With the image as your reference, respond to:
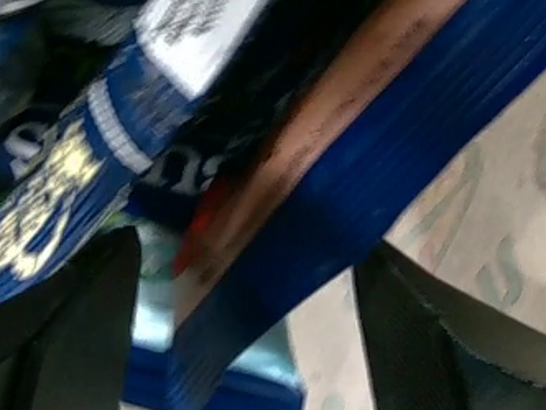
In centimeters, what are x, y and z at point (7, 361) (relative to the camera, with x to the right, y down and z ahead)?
(-3.0, 1.8, 7.4)

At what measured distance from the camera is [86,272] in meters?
0.112

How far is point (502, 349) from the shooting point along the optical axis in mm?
80

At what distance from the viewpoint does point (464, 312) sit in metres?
0.095

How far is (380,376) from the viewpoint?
0.122 m

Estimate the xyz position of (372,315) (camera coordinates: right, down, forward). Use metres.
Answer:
(0.019, 0.021, 0.130)

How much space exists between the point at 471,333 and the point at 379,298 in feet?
0.119

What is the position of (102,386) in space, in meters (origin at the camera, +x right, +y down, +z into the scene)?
(-0.030, 0.032, 0.116)

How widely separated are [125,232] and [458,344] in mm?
81

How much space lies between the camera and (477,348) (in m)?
0.080

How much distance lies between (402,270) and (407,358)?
0.055ft

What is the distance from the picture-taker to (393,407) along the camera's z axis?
0.114 metres

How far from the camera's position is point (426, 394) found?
9.2cm

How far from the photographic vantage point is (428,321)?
0.302ft

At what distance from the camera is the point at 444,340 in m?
0.085
